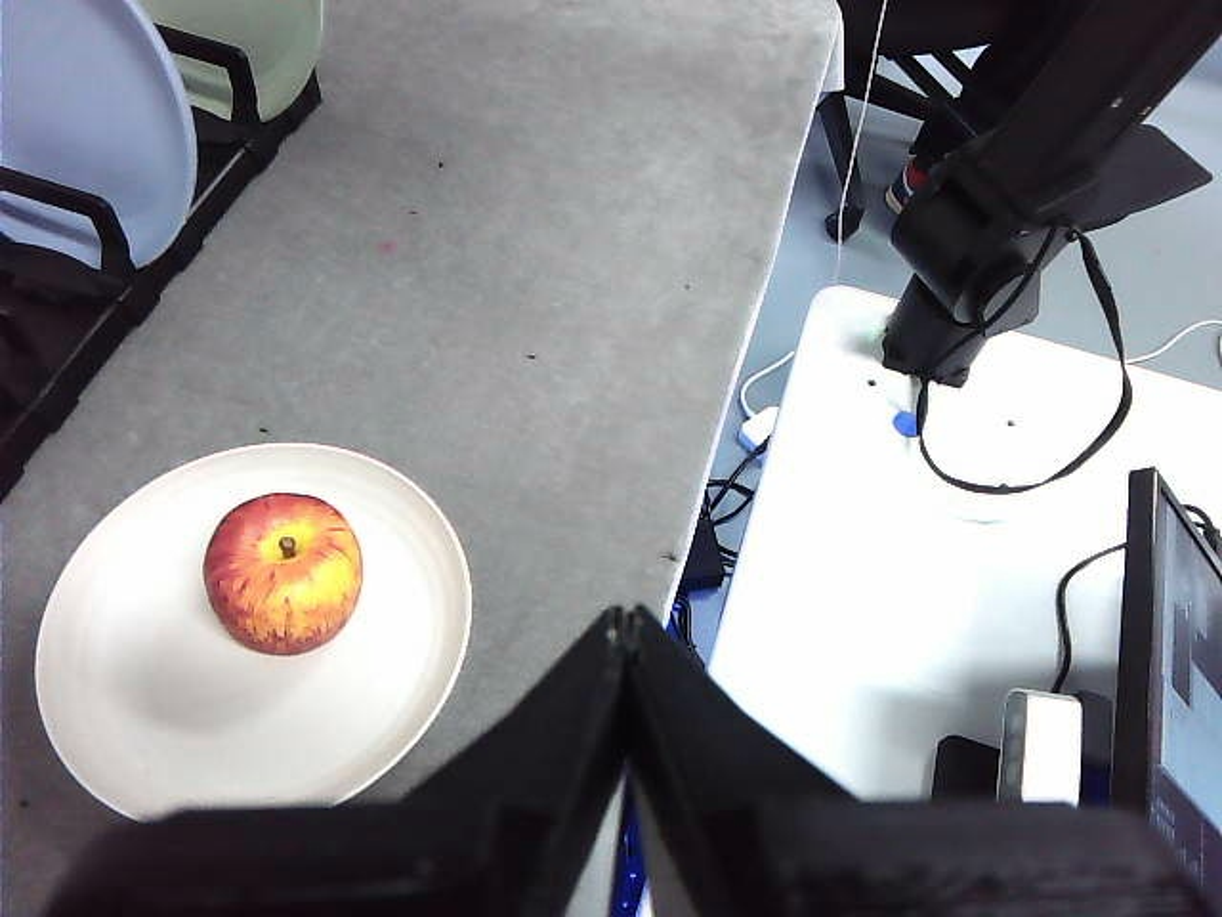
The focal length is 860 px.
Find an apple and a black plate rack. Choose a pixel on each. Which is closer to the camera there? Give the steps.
Apple: pixel (281, 558), depth ≈ 41.7 cm
Black plate rack: pixel (69, 310), depth ≈ 51.9 cm
Comparison: 41.7 < 51.9
Closer: apple
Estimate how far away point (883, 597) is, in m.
0.499
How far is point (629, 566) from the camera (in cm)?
49.0
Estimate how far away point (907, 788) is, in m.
0.446
